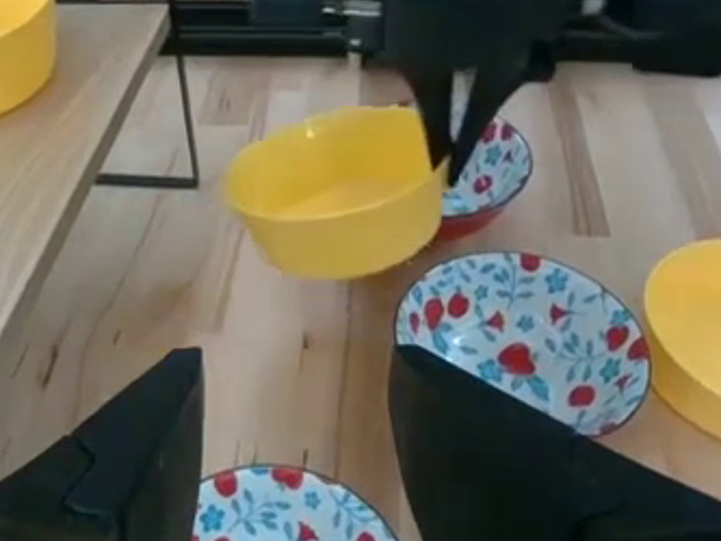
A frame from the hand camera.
- From this vantage point, how far off is the point at 317,258?
- From where the picture was taken, the point at 317,258 is about 33.8 cm away.
- What's the difference between how far the point at 607,234 is and how far the point at 518,388 is from the camera?
- The depth of the point at 607,234 minus the depth of the point at 518,388 comes out to 9.9 cm.
- I'm wondering how far the point at 14,107 is from the point at 518,388.
- The actual distance between the point at 518,388 and the point at 14,107 is close to 30.6 cm.
